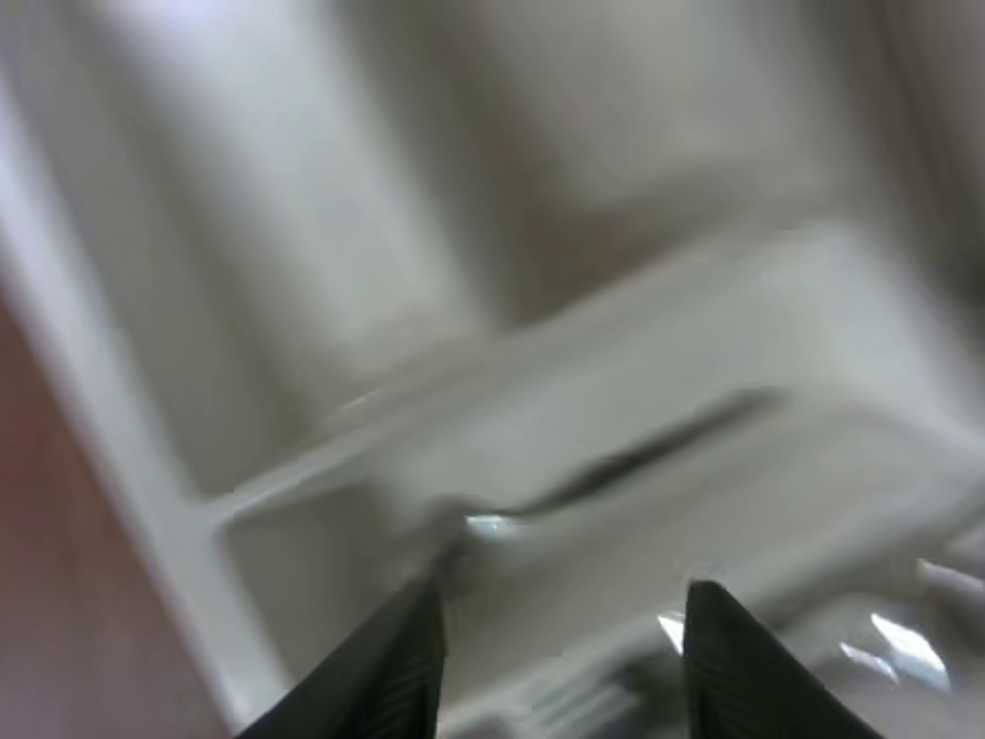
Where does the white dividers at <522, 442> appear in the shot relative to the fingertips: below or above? above
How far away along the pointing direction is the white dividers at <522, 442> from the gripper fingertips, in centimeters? approximately 12.5 cm
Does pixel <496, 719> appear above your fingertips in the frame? no
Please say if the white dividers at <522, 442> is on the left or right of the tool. left
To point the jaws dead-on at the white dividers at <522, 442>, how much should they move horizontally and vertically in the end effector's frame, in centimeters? 1.2 cm to the left, 4.7 cm down
